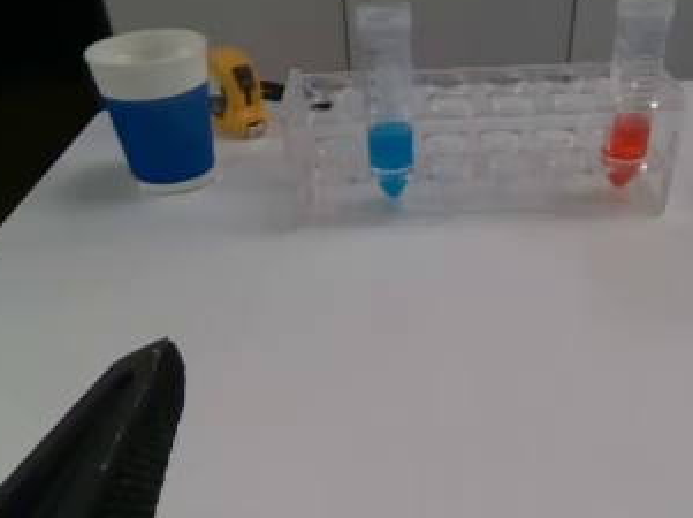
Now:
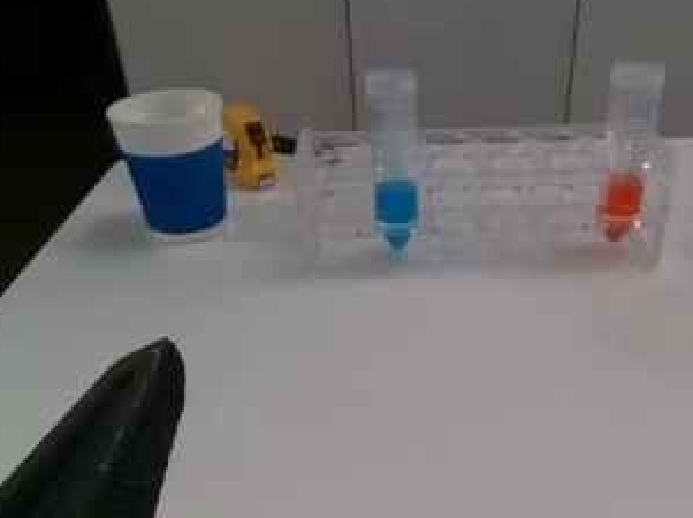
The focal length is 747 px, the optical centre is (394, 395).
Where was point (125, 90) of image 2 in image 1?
[109, 37]
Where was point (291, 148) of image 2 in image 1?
[280, 93]
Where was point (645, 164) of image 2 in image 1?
[653, 103]
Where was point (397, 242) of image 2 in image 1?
[392, 190]
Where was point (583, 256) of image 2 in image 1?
[587, 202]
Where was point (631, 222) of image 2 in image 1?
[637, 165]
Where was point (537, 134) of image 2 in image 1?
[539, 73]
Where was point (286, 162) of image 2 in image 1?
[275, 108]
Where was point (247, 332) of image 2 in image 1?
[237, 286]
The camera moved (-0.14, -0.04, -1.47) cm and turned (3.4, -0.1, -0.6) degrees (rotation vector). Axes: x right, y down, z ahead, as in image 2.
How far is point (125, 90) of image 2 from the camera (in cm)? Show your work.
In image 1: (109, 37)
Lens distortion: small
Without the rotation = (109, 37) rotated by (-3.4, 0.1, 0.6) degrees = (121, 87)
Shift in x = 121 - 125 = -4 px, too small to triangulate
Depth: about 118.8 cm
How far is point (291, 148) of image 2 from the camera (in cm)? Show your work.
In image 1: (280, 93)
Lens distortion: small
Without the rotation = (280, 93) rotated by (-3.4, 0.1, 0.6) degrees = (287, 142)
Shift in y = 142 - 148 = -6 px, too small to triangulate
Depth: about 67.6 cm
